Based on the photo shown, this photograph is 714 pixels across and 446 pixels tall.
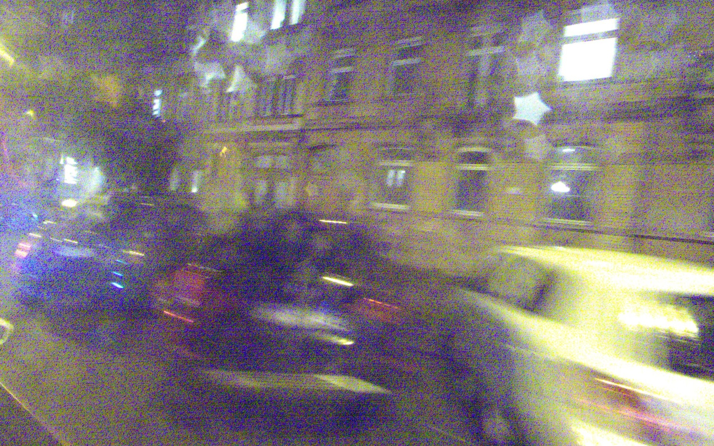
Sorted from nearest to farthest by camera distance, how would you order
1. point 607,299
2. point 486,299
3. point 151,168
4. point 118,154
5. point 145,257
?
point 607,299
point 486,299
point 145,257
point 118,154
point 151,168

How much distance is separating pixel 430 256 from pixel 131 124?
586 inches

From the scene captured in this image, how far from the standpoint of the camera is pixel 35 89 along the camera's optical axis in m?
27.0

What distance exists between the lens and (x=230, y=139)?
55.7ft

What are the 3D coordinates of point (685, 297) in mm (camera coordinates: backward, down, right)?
(-1726, 292, 1537)

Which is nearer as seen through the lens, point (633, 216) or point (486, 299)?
point (486, 299)

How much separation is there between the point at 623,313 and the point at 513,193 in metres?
9.53

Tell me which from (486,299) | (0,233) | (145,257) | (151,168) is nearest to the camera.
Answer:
(486,299)

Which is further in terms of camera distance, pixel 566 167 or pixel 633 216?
pixel 566 167

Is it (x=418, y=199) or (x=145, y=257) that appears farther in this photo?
(x=418, y=199)

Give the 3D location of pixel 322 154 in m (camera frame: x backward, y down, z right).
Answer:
(-14.92, -3.09, -1.47)

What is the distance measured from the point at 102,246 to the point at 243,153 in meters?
12.8

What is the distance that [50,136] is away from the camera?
25578 mm

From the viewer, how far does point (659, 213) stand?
28.8 feet

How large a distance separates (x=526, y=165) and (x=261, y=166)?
11.4 m

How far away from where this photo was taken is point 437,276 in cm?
793

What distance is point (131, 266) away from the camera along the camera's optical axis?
4.30 m

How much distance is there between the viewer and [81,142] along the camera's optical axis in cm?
1686

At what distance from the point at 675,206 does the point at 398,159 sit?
761 centimetres

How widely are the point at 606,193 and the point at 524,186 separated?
1970 millimetres

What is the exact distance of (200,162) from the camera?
18.6 m

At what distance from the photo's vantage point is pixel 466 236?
11.2m

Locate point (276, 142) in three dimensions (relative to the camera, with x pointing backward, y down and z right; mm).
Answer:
(-15463, -3663, -3457)
